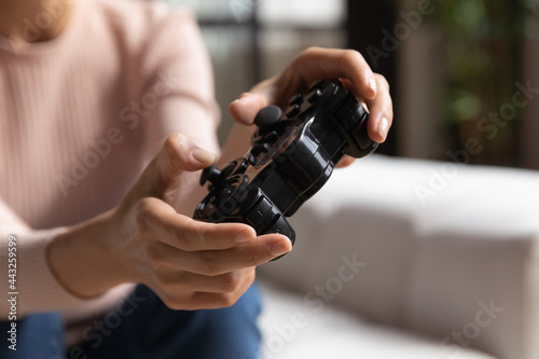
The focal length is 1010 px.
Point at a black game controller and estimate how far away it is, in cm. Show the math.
Pixel: (287, 159)
Opposite edges: (207, 221), (356, 100)
Apparent span = √((356 − 207)² + (221 − 100)²) = 192 px
Physical span ≈ 13.5 cm
Depth = focal length × physical span ÷ apparent span = 1010 × 13.5 ÷ 192 = 71.0 cm
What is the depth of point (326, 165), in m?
0.707
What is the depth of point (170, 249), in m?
0.707
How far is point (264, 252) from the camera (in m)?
0.650
